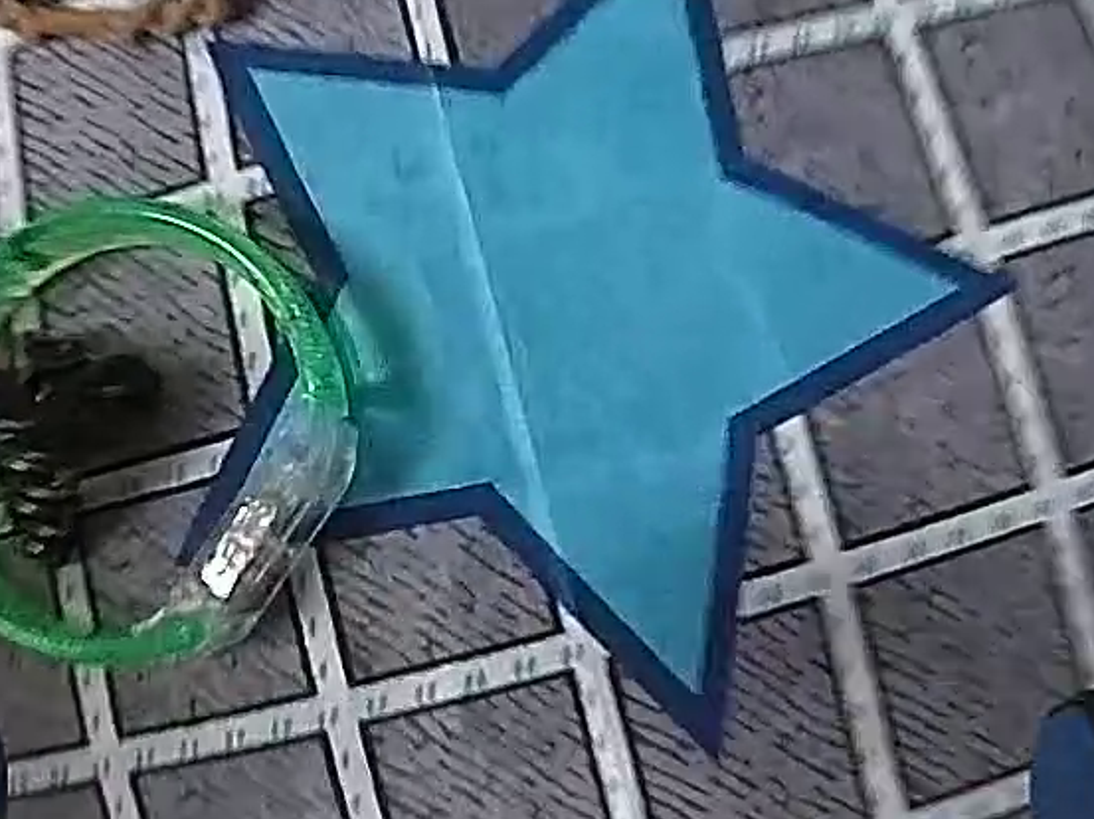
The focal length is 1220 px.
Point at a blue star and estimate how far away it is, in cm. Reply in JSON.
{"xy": [584, 297], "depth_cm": 18.8}
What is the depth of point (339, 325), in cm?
18.9
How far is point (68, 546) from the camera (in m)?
0.186
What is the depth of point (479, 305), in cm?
18.9
